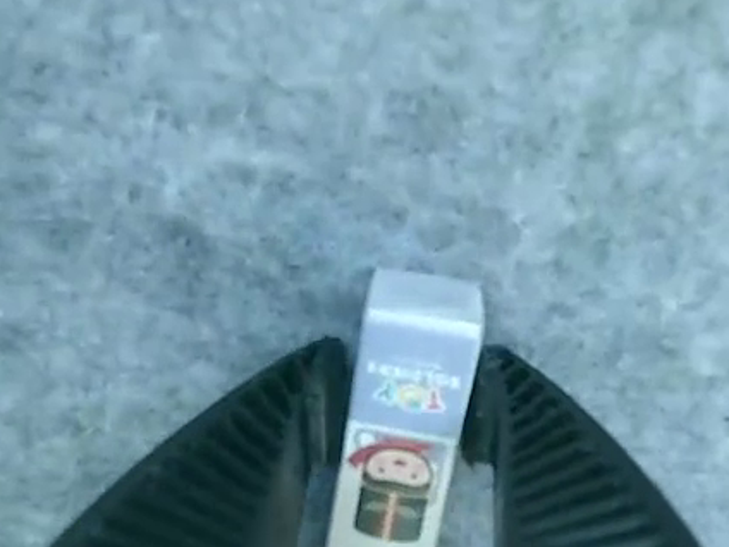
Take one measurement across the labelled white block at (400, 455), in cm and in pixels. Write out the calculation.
Real size ~ 1.5 cm
Edges: (345, 447), (453, 464)
Size in pixels = sqrt((453 - 345)**2 + (464 - 447)**2) = 109 px
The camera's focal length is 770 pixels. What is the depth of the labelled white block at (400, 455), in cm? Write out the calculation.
Distance from the camera = focal length * real size / size in pixels = 770 * 1.5 / 109 = 10.6 cm
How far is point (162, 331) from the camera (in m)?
0.118
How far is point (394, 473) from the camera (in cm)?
10.6
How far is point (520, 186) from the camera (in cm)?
10.9
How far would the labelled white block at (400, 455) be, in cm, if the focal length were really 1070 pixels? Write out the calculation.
Distance from the camera = focal length * real size / size in pixels = 1070 * 1.5 / 109 = 14.7 cm
